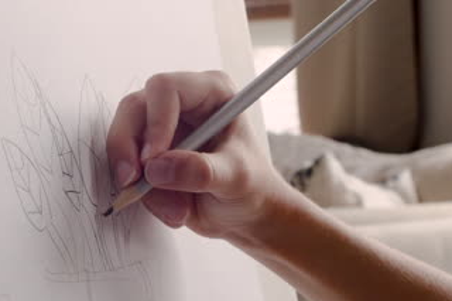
**Checking: how far is the white pillow seen at (348, 187) from my camera right now? Round it.**
4.1m

